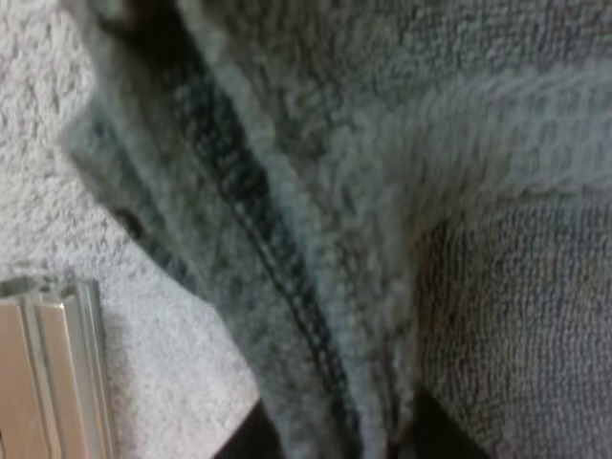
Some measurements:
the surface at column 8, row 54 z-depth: 14.0cm
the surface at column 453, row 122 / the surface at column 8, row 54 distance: 10.6cm
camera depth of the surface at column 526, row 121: 11.2cm
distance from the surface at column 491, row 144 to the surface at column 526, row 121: 0.8cm
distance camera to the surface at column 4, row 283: 16.2cm
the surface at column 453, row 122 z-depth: 11.2cm
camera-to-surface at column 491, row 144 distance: 11.3cm
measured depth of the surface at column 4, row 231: 15.6cm
